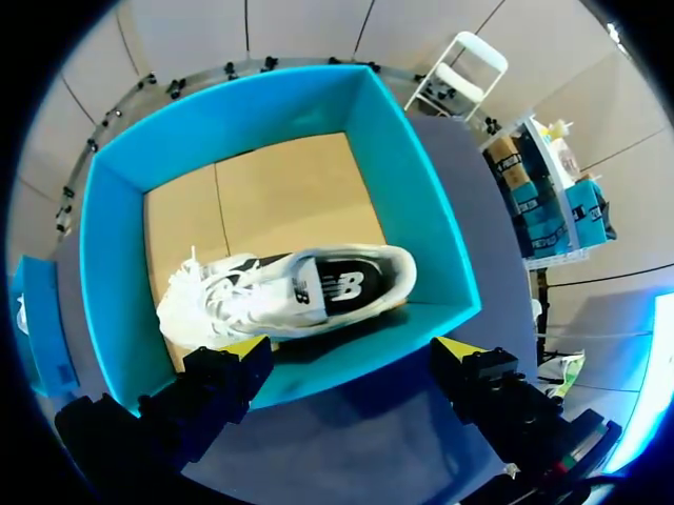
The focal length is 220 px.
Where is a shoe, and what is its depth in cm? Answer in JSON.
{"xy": [225, 302], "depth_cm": 17.6}
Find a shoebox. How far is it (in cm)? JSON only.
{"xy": [296, 207], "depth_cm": 28.9}
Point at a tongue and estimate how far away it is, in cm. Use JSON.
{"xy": [291, 300], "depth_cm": 17.4}
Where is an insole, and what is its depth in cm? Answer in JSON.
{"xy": [352, 283], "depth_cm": 24.4}
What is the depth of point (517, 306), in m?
0.365
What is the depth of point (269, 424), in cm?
23.4
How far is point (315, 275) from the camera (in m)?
0.176
